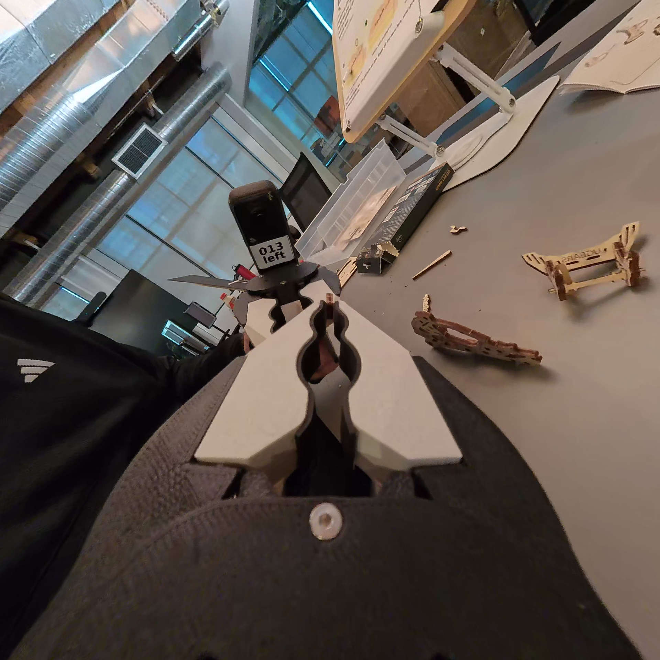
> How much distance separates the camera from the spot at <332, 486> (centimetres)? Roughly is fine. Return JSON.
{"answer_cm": 25}
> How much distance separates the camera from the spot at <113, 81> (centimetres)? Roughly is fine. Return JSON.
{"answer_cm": 263}
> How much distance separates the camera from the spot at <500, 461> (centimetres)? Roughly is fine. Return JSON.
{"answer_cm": 6}
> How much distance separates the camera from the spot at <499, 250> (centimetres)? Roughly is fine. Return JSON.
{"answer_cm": 26}
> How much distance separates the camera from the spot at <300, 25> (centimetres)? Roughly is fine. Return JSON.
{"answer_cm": 485}
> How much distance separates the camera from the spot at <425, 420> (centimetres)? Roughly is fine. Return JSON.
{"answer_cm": 7}
